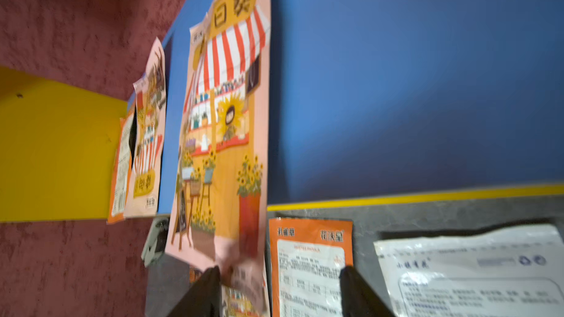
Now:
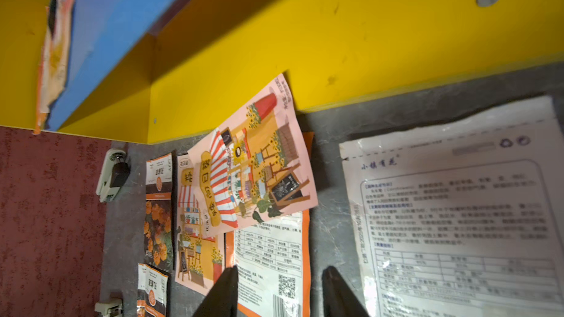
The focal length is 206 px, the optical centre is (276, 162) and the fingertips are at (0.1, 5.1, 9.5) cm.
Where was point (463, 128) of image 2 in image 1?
[484, 241]
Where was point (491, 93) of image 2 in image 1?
[502, 212]
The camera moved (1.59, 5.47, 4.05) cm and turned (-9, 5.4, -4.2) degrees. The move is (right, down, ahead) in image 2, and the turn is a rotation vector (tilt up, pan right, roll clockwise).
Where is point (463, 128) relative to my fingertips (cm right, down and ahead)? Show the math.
In image 1: (484, 241)
Lens distortion: small, but non-square pixels can throw off triangulation
Depth ≈ 11.7 cm
Right of the camera ≈ 10.7 cm
Down from the camera ≈ -1.8 cm
Offset = (right, down, depth) - fingertips = (10.7, -1.8, 11.7) - (0.1, 5.1, 9.5) = (10.6, -6.9, 2.2) cm
Would closing now pinch that exact spot? no
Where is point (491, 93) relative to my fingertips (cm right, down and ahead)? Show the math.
In image 1: (502, 212)
Lens distortion: small
Corrected for the turn = (502, 212) rotated by (9, -5.4, 4.2) degrees = (455, 190)
Disparity in y = 190 - 93 = 97 px
Pixels from centre = 190 - 162 = 28 px
Depth = (focal length · move down - pixels from centre · move ahead) / disparity = (206 · 5.47 - 28 · 4.05) / 97 = (1126.82 - 113.4) / 97 = 1013.42 / 97 = 10.4 cm
Right of the camera ≈ 10.9 cm
Down from the camera ≈ -3.3 cm
Offset = (right, down, depth) - fingertips = (10.9, -3.3, 10.4) - (0.1, 5.1, 9.5) = (10.8, -8.4, 0.9) cm
Would closing now pinch that exact spot? no
